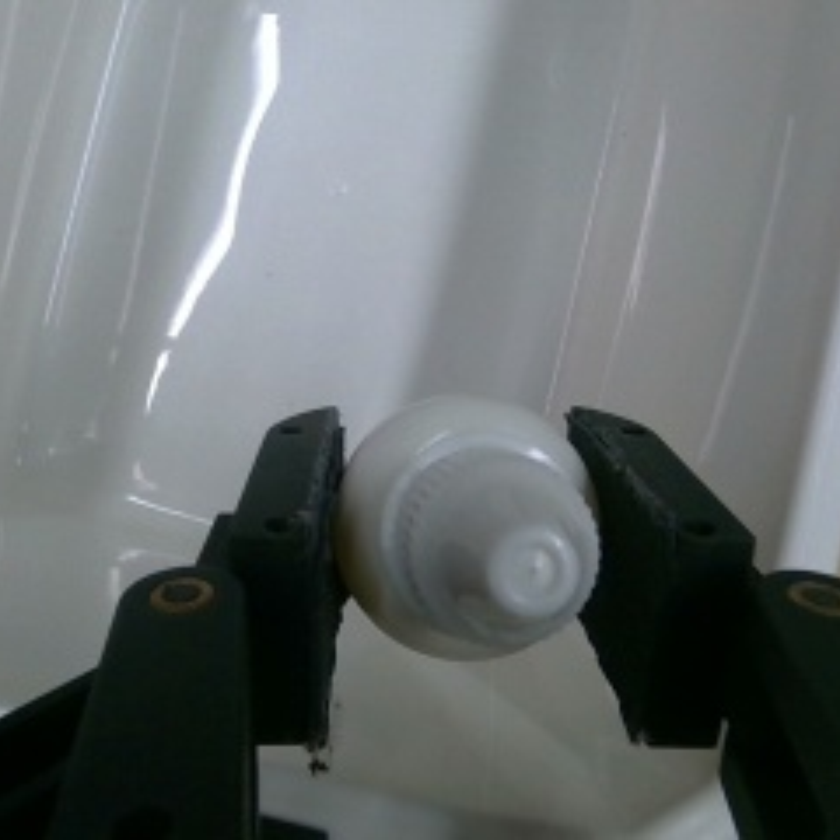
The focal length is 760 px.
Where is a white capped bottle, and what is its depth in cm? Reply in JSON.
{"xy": [463, 526], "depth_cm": 8.3}
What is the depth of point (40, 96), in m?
0.23
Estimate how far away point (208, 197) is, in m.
0.22
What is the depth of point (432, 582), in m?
0.08
